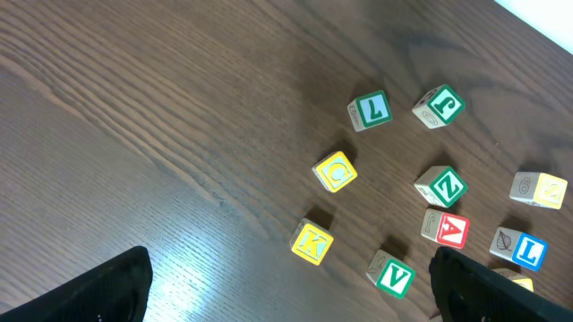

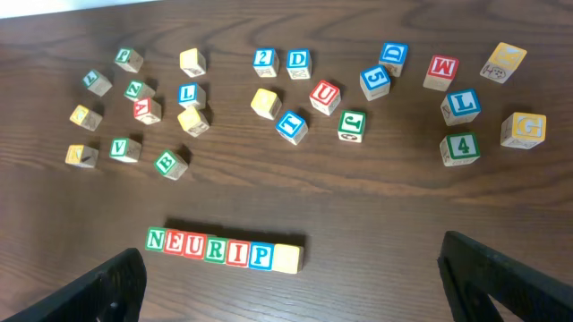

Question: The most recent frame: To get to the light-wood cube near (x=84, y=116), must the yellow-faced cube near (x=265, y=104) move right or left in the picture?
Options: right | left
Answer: left

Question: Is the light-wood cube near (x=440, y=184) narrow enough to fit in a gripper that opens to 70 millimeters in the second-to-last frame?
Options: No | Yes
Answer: Yes

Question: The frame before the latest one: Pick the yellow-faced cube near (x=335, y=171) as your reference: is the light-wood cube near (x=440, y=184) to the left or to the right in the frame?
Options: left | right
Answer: right

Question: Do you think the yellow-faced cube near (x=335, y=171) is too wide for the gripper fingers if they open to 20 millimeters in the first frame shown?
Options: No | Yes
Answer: Yes

